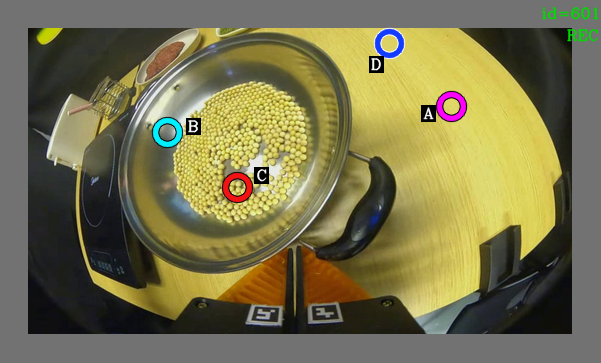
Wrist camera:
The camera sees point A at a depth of 17.1 cm.
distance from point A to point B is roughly 36.0 cm
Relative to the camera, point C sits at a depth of 19.4 cm.
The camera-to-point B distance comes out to 22.0 cm.
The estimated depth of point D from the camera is 20.9 cm.
